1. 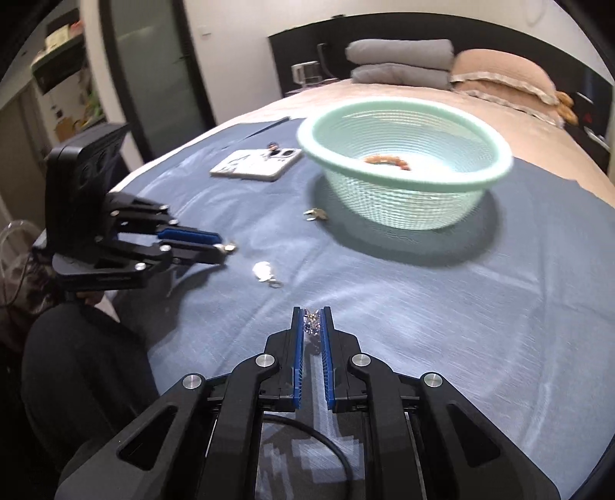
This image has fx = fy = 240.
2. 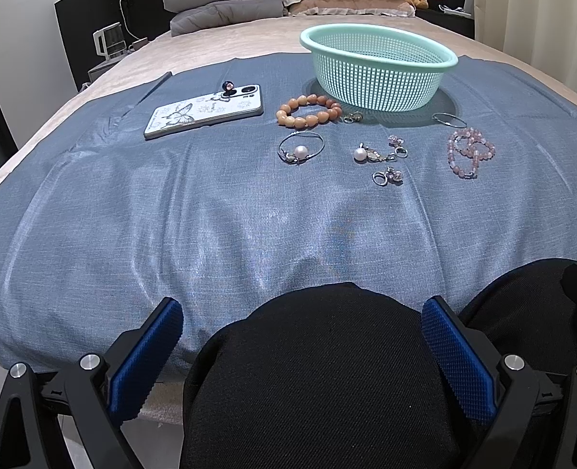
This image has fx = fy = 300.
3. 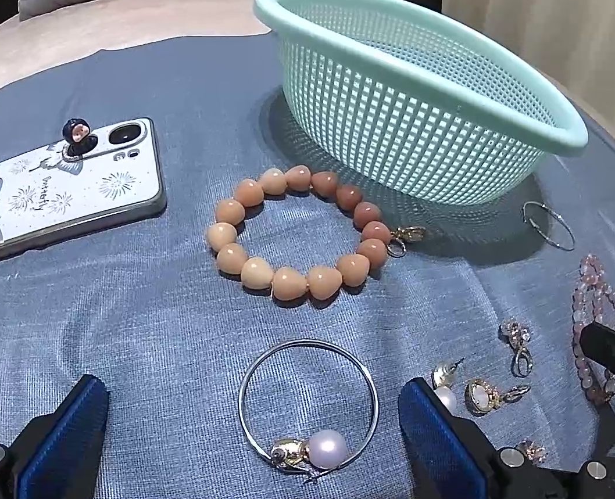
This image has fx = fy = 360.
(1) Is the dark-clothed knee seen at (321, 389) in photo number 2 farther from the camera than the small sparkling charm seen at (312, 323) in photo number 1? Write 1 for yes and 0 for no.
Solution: 0
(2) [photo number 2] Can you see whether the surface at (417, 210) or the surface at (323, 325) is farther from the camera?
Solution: surface at (417, 210)
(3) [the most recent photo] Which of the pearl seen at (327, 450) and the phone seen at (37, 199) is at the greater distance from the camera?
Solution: phone
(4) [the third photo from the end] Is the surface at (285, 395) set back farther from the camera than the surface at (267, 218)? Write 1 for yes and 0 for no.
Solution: 0
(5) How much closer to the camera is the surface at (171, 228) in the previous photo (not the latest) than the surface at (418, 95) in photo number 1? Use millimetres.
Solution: 482
